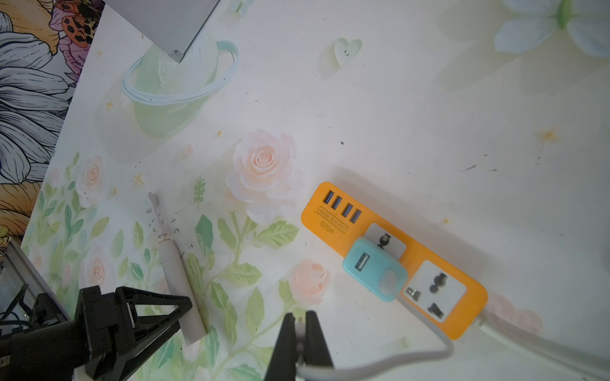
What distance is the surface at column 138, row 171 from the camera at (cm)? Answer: About 37.2 cm.
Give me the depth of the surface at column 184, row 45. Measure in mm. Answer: 353 mm.
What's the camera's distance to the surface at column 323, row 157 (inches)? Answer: It's roughly 10.0 in from the lens.
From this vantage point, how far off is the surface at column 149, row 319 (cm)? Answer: Somewhere near 26.5 cm.
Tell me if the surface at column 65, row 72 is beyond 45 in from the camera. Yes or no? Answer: No
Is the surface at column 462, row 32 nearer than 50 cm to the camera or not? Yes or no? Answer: Yes
